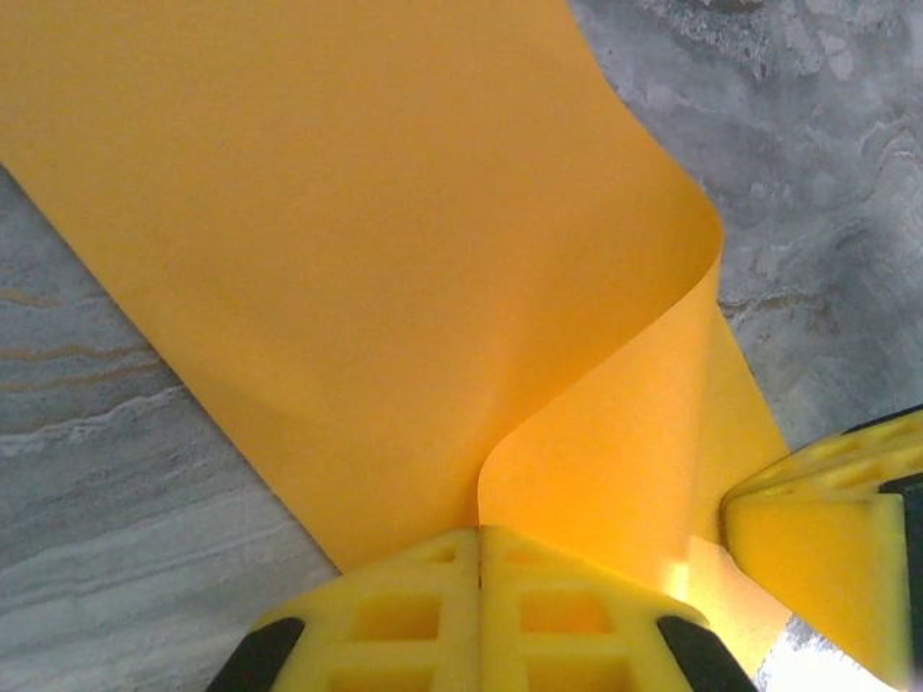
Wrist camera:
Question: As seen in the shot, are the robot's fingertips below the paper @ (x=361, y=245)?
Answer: yes

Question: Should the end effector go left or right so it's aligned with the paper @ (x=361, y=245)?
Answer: left

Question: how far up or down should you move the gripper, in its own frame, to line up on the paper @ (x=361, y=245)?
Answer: up 4.7 cm

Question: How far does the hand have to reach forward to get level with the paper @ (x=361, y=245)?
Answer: around 1.9 cm

